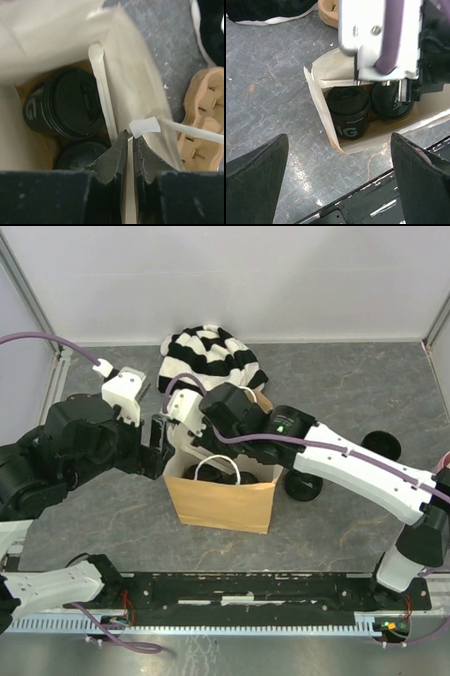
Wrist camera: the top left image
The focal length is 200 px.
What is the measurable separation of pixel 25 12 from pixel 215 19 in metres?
0.35

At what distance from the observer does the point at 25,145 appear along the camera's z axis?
0.27 m

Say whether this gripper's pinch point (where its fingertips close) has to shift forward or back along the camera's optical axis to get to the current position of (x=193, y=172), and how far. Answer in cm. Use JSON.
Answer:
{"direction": "back", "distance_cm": 11.6}

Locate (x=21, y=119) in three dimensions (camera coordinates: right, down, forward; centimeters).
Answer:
(-11.9, 1.0, 28.0)

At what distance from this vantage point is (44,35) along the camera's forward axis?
0.423 feet

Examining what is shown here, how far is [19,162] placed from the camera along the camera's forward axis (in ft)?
0.79

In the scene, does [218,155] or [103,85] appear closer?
[103,85]

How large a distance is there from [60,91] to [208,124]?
0.836ft

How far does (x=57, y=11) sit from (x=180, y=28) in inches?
13.66

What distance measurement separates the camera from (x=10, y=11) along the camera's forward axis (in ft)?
0.33

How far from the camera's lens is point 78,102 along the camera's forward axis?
24.4 centimetres

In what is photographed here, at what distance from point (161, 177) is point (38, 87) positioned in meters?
0.28

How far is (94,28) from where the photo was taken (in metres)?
0.14

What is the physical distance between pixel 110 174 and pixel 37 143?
0.25 metres

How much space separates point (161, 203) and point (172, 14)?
0.42 m

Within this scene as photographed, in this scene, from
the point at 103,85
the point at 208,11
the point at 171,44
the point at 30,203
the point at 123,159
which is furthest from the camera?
the point at 171,44

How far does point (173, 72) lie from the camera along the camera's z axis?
1.304 ft

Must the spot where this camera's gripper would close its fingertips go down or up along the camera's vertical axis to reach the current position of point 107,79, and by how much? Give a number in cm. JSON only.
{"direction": "up", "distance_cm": 4.7}

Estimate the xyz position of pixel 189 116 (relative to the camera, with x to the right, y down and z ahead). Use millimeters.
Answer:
(140, 7, 352)

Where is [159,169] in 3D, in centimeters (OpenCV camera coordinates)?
(1.9, 2.3, 7.9)

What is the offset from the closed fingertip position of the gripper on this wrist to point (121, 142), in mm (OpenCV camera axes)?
(-8, 0, -33)

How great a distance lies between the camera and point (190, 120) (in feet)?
1.15

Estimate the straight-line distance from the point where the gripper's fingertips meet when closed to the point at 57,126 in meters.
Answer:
0.11

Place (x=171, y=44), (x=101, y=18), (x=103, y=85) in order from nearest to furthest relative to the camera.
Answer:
(x=101, y=18)
(x=103, y=85)
(x=171, y=44)

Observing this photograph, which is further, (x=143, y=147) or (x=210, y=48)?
(x=210, y=48)

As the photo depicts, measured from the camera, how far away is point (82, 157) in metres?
0.26
